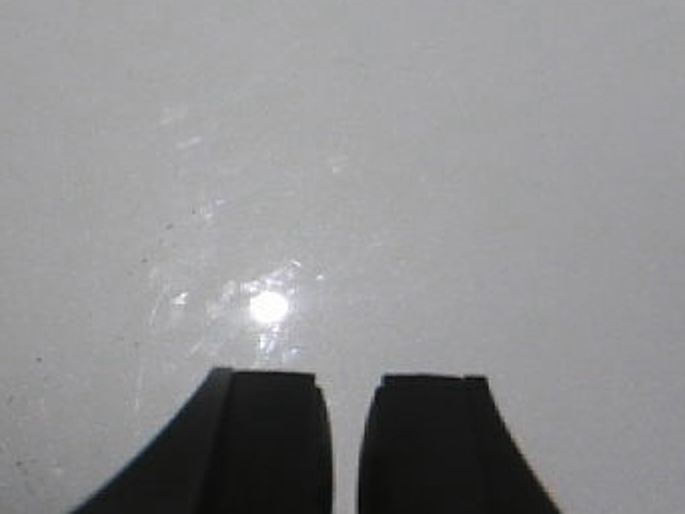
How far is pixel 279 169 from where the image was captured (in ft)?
1.300

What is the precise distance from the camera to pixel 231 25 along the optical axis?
440 millimetres

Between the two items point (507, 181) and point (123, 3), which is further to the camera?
point (123, 3)

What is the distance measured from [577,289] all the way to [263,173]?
0.432 feet

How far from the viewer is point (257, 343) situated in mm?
356

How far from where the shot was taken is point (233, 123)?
410 millimetres

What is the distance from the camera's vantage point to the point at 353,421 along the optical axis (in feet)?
1.109

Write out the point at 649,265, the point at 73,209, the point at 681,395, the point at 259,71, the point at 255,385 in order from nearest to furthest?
the point at 255,385, the point at 681,395, the point at 649,265, the point at 73,209, the point at 259,71

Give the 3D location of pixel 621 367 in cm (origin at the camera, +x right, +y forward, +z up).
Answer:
(9.7, 34.4, -3.8)

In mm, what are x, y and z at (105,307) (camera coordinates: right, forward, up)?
(-88, 367, -18)

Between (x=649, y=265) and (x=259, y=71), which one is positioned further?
(x=259, y=71)

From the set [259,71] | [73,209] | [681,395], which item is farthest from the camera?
[259,71]

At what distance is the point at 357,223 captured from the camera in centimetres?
38.0

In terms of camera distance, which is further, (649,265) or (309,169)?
(309,169)

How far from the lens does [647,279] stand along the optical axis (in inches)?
14.22

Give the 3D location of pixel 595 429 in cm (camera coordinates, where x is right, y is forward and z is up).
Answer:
(8.5, 33.3, -5.8)

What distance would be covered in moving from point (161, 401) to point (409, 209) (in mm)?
119

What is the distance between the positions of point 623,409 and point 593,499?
0.111ft

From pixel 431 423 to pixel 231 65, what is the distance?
34.2 cm

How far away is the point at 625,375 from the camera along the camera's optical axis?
13.46 inches

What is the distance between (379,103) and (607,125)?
3.71 inches

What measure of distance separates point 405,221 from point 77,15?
188mm

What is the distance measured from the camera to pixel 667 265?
364 mm
